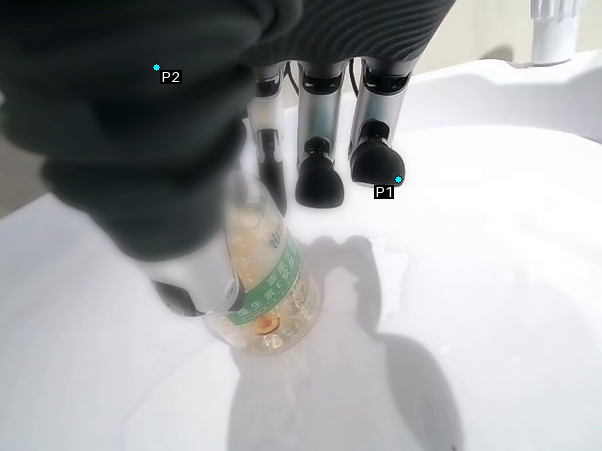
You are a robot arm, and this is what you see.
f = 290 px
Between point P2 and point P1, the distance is 8.9 centimetres.
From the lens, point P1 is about 10.8 centimetres away.
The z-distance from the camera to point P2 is 4.2 centimetres.
